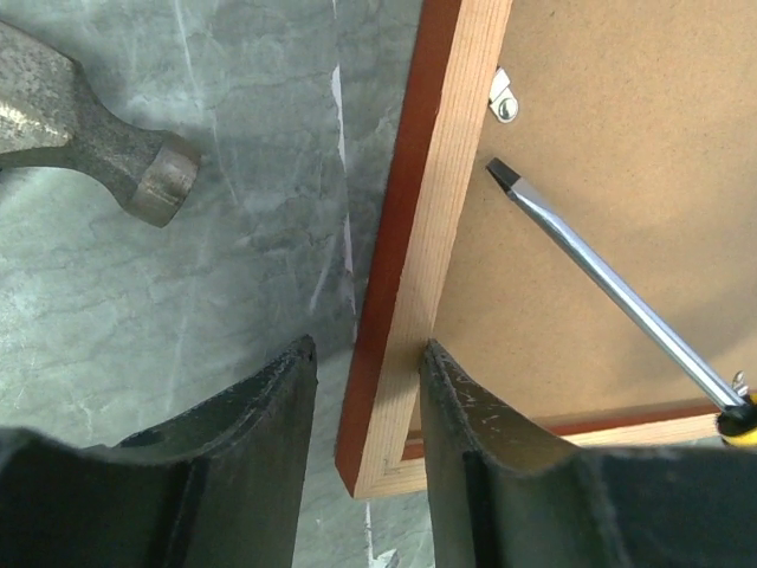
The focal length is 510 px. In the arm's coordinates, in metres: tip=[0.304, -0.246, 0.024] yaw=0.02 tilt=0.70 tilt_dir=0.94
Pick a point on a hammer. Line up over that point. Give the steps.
Hammer: at (41, 105)
Going straight down, the gripper lands at: (368, 347)
Offset right in the image ≈ -0.068 m
Offset up in the image ≈ 0.066 m
Image right, in the arm's axes = (cos(yaw), sin(yaw)) = (cos(0.02), sin(0.02)) = (1.000, 0.020)
Image up, in the arm's axes = (-sin(yaw), cos(yaw)) = (-0.020, 1.000)
Move = offset right × image right + offset up × image up = -0.068 × (1.000, 0.020) + 0.066 × (-0.020, 1.000) = (-0.069, 0.065) m
Target = tip + move = (0.304, -0.246) + (-0.069, 0.065) = (0.235, -0.181) m
Distance to move = √((-0.069)² + 0.065²) = 0.095 m
Lined up before moving (within 0.02 m)? 0.095 ≥ 0.02, so no
